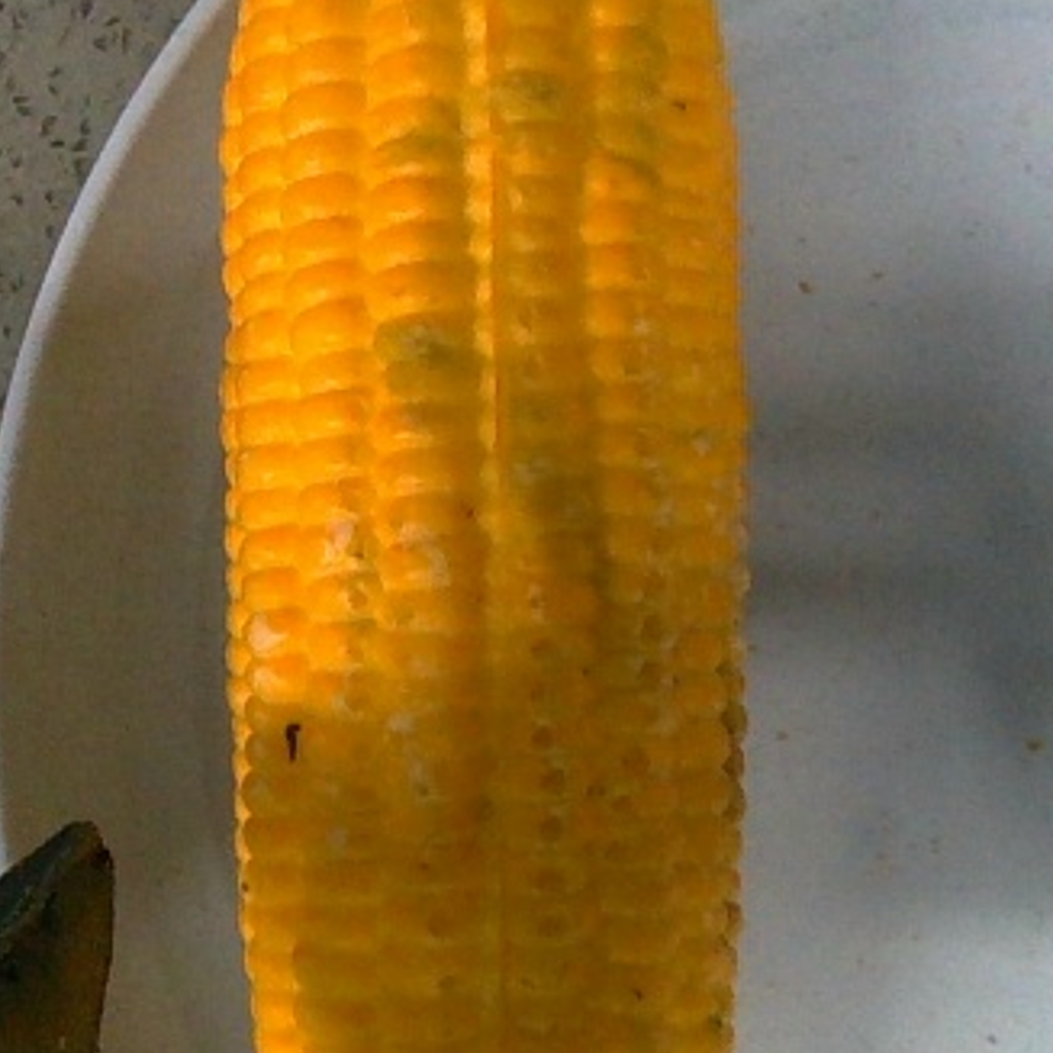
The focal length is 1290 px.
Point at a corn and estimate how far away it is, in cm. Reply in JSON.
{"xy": [484, 388], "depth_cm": 10.5}
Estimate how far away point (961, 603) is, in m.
0.143
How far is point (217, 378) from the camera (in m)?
0.141
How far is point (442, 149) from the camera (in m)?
0.108
